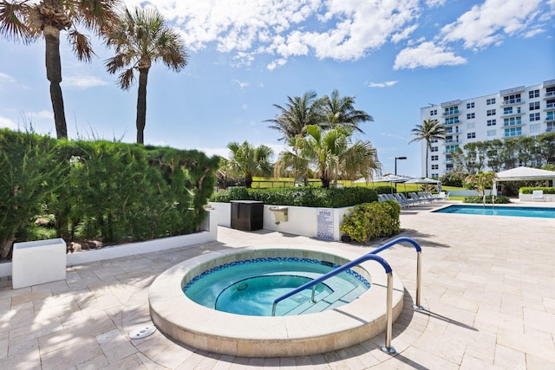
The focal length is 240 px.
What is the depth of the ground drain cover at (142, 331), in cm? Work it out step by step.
Opposite edges: (128, 335), (155, 330)
Actual span ≈ 34.2 cm
Span in pixels = √((155 - 128)² + (335 - 330)²) = 27 px
Distance from the camera = focal length × actual span / span in pixels = 240 × 34.2 / 27 = 304.0 cm
